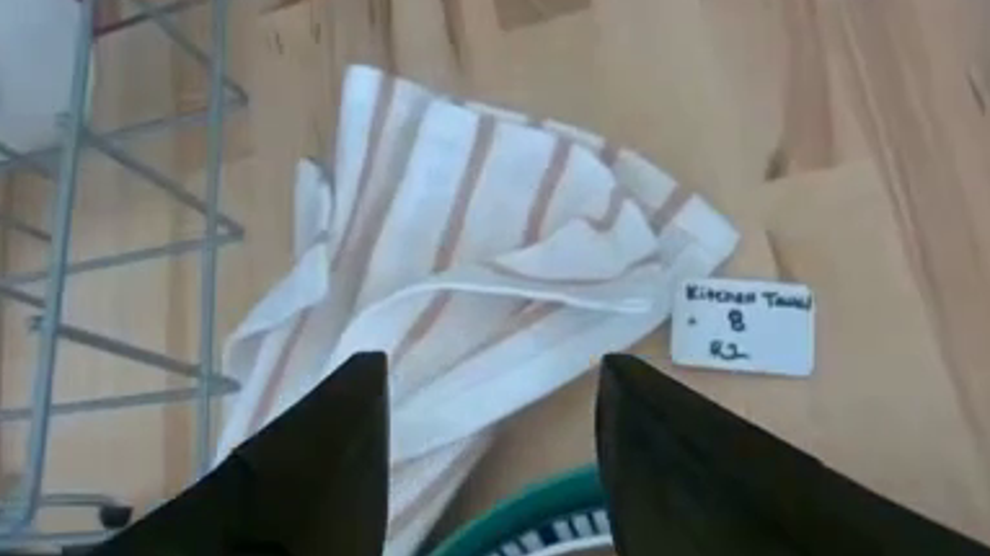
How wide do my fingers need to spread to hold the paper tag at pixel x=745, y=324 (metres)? 0.034
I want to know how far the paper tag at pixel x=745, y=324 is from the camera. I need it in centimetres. 31.2
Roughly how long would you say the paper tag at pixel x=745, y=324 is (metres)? 0.049
